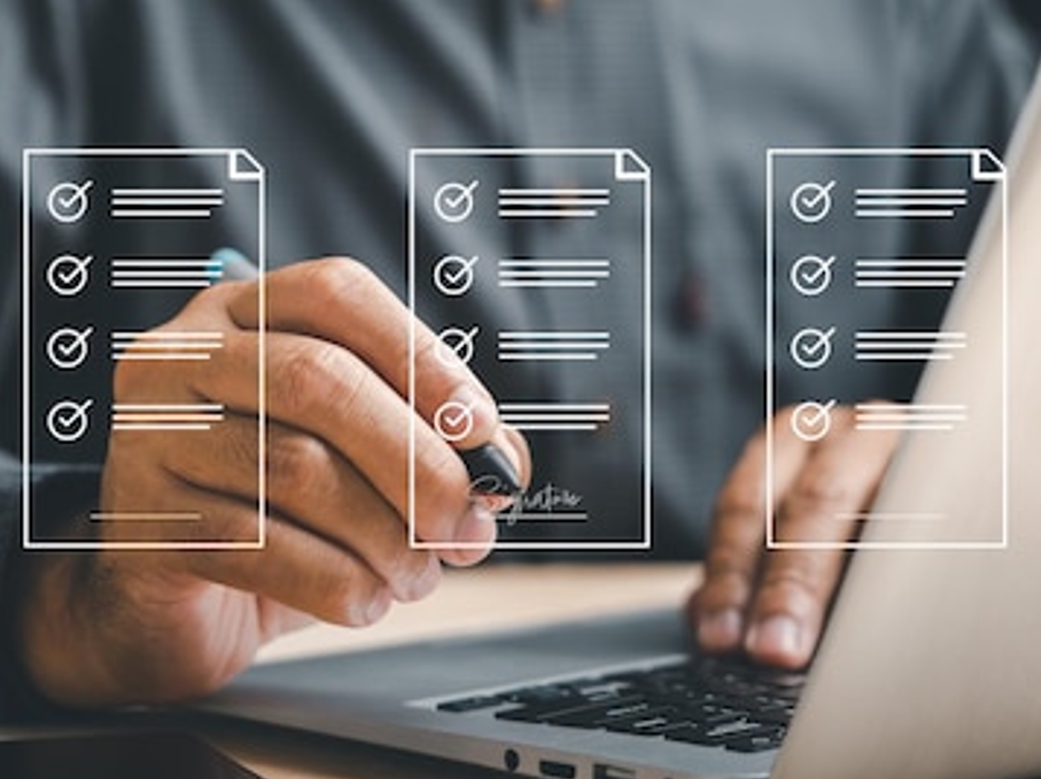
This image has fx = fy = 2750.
How far away does the laptop keyboard sit from the point where this was shot?
A: 66 in
B: 35 in
Answer: B
